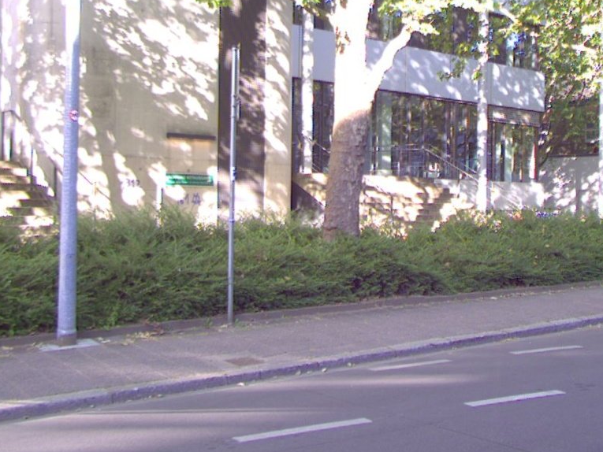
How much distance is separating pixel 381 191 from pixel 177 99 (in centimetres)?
647

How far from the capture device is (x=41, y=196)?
50.8 ft

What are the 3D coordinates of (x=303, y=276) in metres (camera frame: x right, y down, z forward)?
(0.04, 0.63, 10.33)

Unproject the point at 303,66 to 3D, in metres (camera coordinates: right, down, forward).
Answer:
(0.06, -4.20, 21.34)

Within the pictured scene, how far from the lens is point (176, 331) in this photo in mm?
8742

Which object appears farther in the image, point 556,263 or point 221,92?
point 221,92

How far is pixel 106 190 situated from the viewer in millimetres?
17033

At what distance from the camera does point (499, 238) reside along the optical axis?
14.0 metres

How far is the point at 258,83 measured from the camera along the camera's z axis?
1923cm

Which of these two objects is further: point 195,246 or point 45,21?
point 45,21

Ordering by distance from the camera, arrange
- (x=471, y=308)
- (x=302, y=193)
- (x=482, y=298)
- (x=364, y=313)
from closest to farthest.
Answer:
(x=364, y=313)
(x=471, y=308)
(x=482, y=298)
(x=302, y=193)

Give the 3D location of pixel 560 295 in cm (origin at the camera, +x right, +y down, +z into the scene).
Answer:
(419, 108, 1247)

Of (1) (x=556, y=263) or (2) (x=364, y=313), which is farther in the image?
(1) (x=556, y=263)

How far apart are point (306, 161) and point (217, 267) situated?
12.0m

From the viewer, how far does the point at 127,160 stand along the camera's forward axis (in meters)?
17.3

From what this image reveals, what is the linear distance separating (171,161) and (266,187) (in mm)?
2653

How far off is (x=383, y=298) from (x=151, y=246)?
3276mm

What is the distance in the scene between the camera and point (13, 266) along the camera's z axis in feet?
27.8

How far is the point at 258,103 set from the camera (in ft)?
63.4

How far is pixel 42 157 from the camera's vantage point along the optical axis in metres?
16.8

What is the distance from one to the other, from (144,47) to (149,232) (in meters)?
8.30

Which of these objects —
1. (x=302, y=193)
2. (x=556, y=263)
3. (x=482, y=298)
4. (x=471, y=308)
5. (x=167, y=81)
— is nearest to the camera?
(x=471, y=308)

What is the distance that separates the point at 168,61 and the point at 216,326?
10.0 meters
